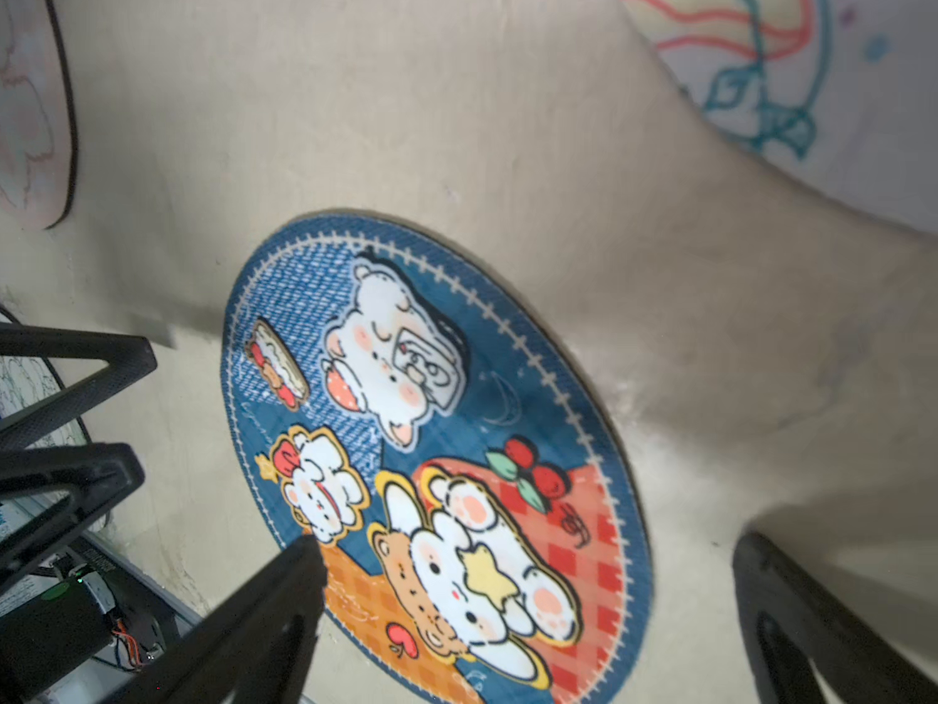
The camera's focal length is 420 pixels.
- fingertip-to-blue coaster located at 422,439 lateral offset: left: 3.6 cm
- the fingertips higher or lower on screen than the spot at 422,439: lower
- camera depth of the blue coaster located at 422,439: 13.6 cm
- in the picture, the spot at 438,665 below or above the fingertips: below
